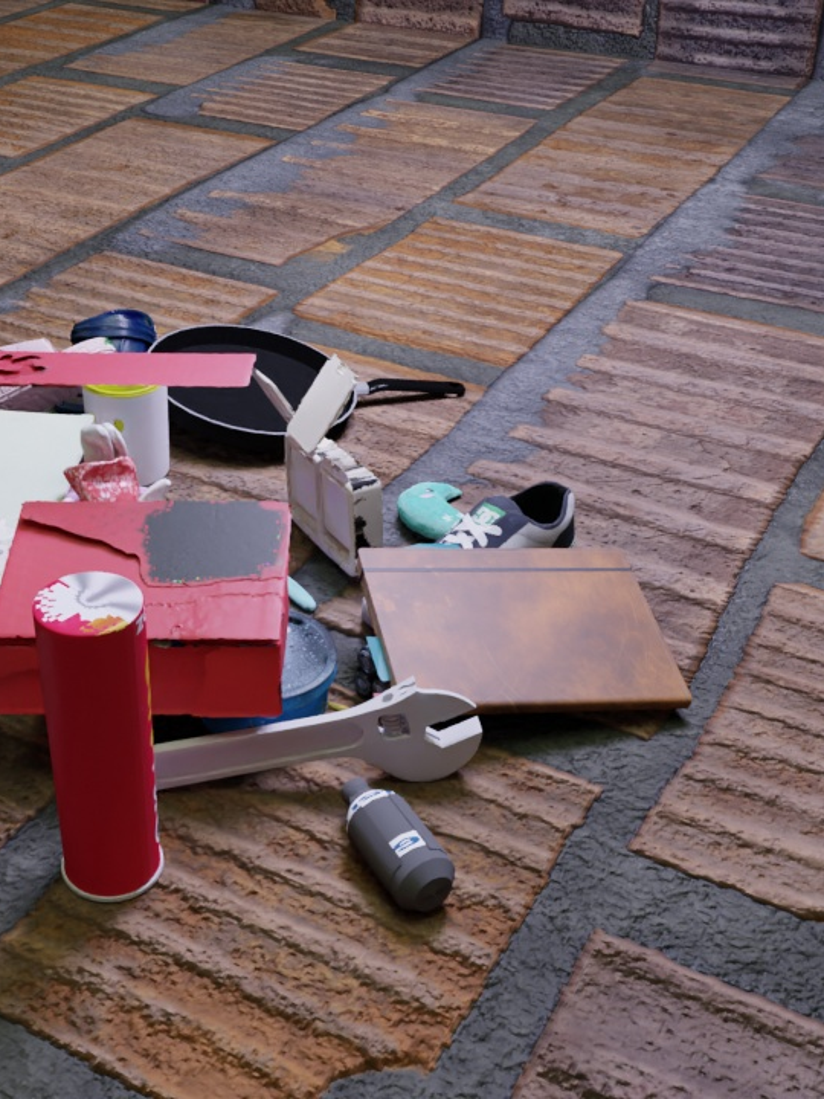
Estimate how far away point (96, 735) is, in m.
0.86
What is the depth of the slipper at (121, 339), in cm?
154.1
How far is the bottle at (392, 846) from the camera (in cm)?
94.3
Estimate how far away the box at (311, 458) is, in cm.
123.1
